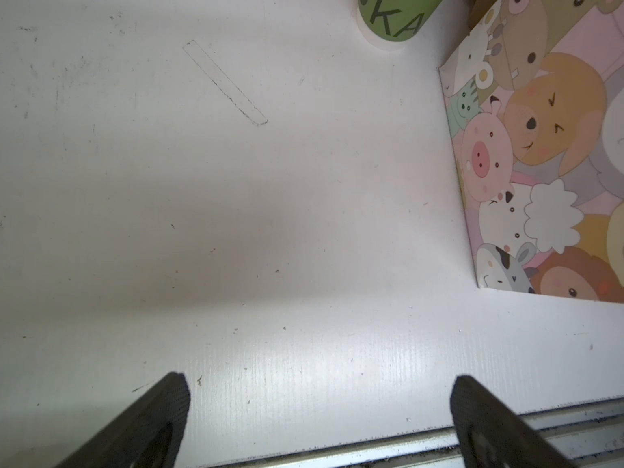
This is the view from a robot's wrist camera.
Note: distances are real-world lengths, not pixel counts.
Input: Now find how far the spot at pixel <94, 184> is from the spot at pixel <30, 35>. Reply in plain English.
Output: The distance separating the spot at pixel <30, 35> and the spot at pixel <94, 184> is roughly 12.0 centimeters.
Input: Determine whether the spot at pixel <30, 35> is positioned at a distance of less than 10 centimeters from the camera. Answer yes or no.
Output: no
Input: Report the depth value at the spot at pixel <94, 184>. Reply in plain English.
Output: The range from the camera to the spot at pixel <94, 184> is 21.6 centimeters.
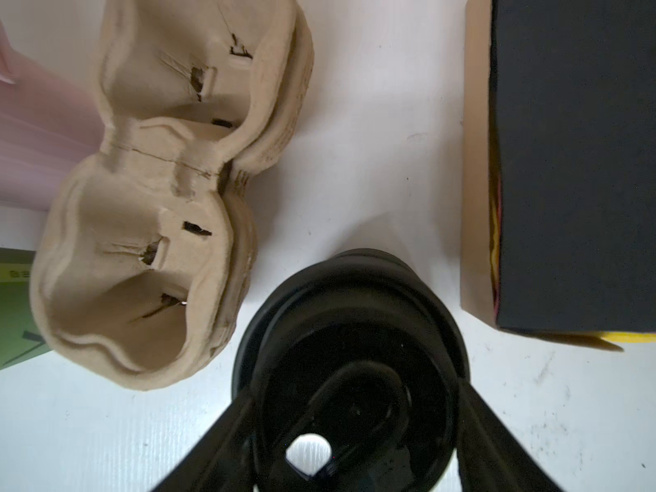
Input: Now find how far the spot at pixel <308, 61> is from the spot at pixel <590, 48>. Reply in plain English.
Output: The distance separating the spot at pixel <590, 48> and the spot at pixel <308, 61> is roughly 13.9 centimeters.
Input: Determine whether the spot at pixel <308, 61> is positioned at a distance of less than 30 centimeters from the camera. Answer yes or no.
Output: yes
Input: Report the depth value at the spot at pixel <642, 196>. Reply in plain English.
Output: The range from the camera to the spot at pixel <642, 196> is 11.1 centimeters.
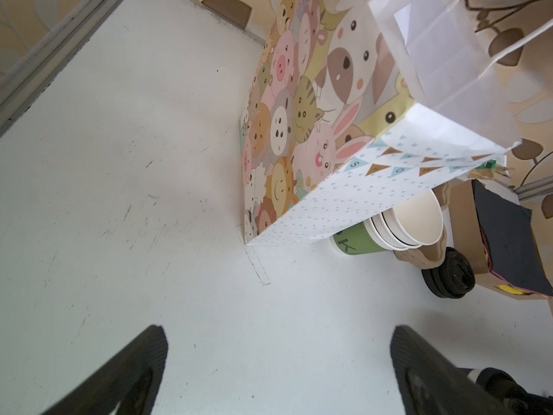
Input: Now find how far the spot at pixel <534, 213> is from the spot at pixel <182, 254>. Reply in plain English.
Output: The distance separating the spot at pixel <182, 254> and the spot at pixel <534, 213> is roughly 102.3 centimeters.
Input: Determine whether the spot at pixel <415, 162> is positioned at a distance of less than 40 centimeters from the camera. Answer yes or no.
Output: yes
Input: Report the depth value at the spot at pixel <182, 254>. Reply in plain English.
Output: The range from the camera to the spot at pixel <182, 254> is 29.8 centimeters.
